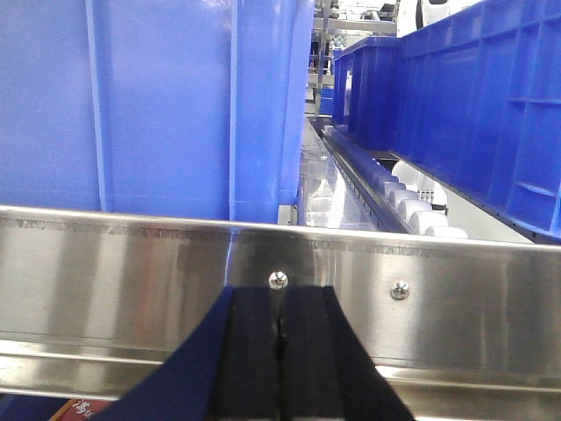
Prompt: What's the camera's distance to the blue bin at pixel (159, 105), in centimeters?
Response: 23.2 cm

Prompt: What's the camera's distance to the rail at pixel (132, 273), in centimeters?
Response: 21.9 cm

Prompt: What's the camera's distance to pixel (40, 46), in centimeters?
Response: 22.1 cm

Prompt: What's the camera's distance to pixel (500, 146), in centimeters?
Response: 33.7 cm

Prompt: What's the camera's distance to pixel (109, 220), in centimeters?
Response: 21.3 cm

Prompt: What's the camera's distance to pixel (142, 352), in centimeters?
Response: 23.3 cm

